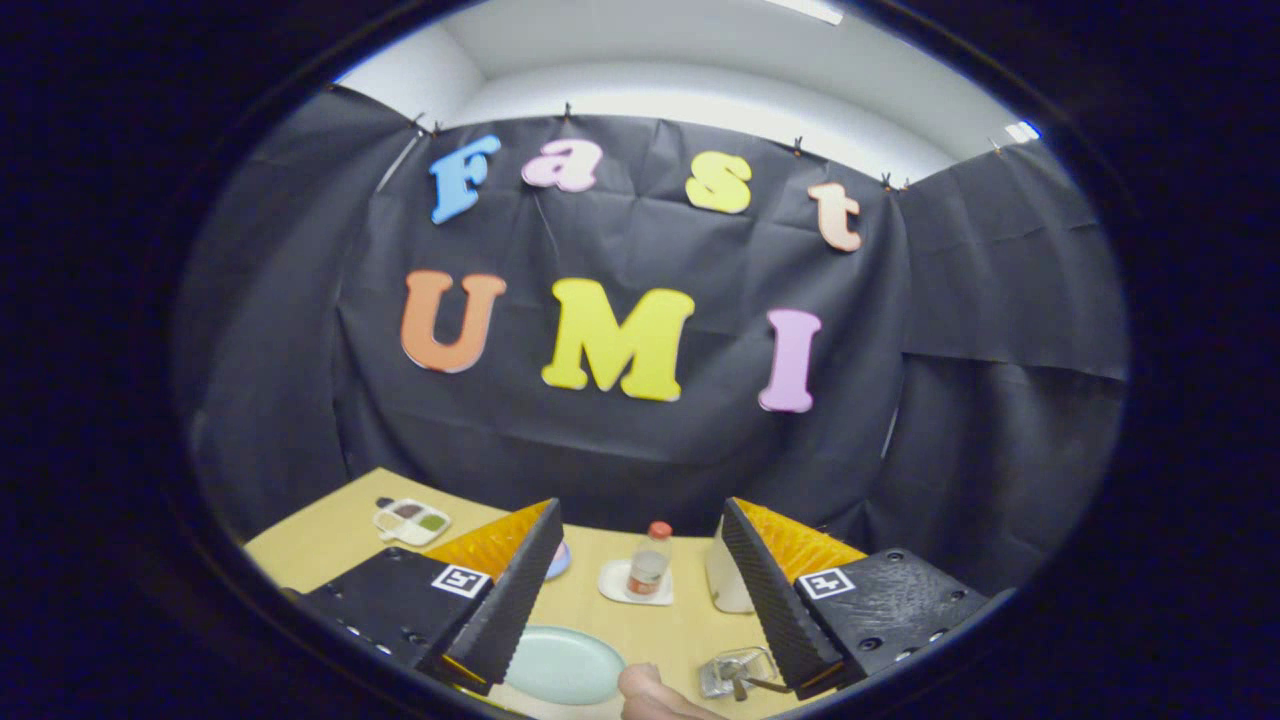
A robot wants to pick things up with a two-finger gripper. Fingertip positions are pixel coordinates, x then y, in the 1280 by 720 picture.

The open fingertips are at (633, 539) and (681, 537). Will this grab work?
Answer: Yes

